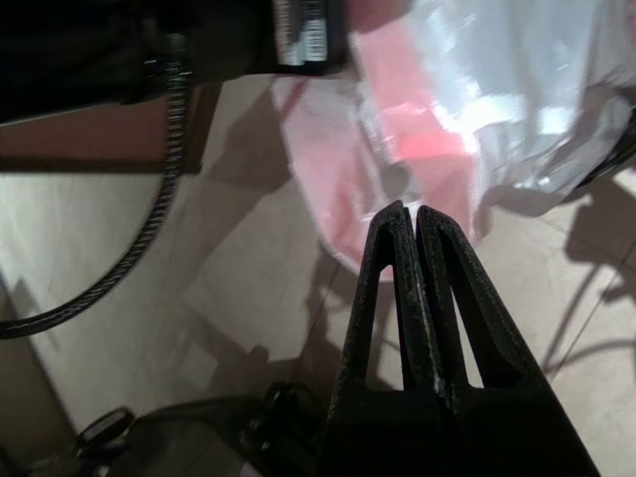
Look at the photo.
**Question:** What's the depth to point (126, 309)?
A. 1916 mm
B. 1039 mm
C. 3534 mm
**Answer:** B. 1039 mm

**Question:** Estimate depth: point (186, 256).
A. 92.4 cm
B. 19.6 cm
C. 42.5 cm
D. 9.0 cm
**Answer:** A. 92.4 cm

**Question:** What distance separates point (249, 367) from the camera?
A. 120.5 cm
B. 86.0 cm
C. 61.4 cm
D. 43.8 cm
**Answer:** B. 86.0 cm

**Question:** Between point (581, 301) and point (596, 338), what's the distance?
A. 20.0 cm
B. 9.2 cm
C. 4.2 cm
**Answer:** C. 4.2 cm

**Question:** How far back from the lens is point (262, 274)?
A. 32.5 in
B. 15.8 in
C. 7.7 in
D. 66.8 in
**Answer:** A. 32.5 in

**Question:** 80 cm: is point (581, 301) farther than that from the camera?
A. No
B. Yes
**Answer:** A. No

